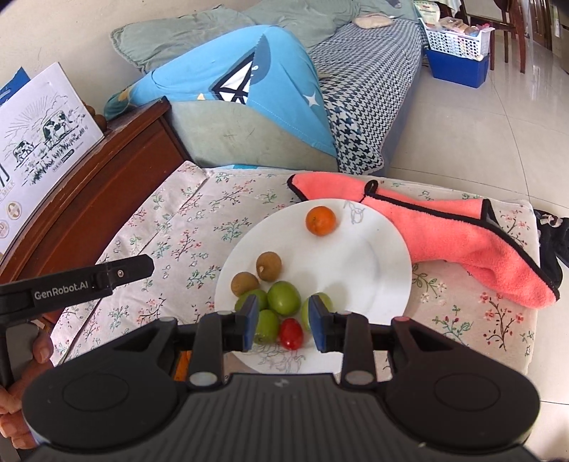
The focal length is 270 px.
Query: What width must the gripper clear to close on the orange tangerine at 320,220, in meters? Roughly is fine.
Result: 0.03 meters
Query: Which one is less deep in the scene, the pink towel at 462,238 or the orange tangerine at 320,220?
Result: the pink towel
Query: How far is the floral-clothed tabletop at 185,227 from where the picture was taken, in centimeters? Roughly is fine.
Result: 41 centimeters
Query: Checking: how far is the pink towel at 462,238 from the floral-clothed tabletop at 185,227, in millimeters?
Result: 381 millimeters
